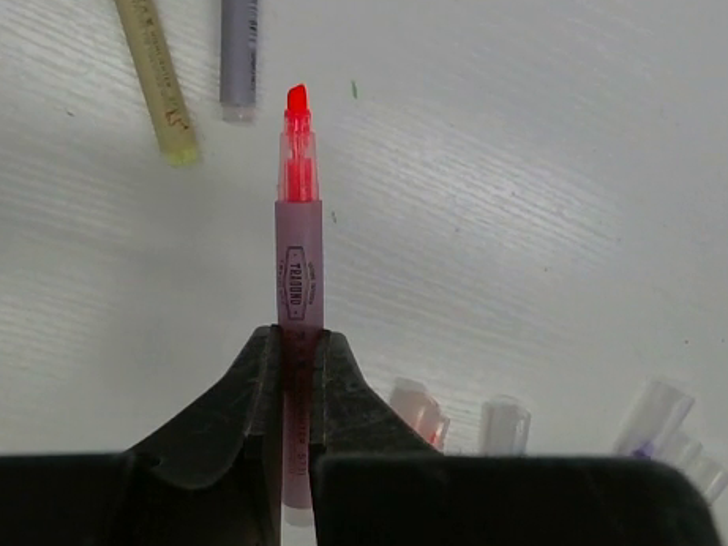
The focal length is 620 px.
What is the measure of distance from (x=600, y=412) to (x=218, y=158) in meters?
0.185

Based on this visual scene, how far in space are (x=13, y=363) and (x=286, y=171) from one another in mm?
127

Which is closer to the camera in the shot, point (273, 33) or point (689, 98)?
point (273, 33)

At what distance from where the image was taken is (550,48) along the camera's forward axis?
22.2 cm

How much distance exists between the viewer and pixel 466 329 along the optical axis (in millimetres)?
237

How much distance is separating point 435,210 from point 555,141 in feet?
0.170

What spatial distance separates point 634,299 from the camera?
0.254m

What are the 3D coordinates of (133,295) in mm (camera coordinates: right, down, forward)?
(-77, 8, 202)

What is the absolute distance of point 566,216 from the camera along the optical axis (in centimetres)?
23.8

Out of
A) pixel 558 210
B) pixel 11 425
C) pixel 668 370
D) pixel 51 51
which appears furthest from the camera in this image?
pixel 668 370

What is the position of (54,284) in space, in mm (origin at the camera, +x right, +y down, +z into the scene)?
(-101, 4, 195)

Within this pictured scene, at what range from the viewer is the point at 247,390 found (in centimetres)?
10.2

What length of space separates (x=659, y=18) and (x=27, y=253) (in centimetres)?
23.5

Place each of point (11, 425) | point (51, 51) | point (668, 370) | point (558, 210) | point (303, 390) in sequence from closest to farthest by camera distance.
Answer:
1. point (303, 390)
2. point (51, 51)
3. point (11, 425)
4. point (558, 210)
5. point (668, 370)

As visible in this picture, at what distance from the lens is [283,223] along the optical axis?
0.448ft

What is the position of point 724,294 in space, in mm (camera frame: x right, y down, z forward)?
(150, 9, 265)

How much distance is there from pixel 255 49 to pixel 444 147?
73mm

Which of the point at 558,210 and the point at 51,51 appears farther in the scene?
the point at 558,210

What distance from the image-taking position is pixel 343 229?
8.52 inches

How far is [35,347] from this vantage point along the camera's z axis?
0.648 ft

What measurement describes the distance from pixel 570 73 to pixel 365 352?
0.125 metres

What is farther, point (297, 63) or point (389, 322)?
point (389, 322)

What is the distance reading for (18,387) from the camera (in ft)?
0.652
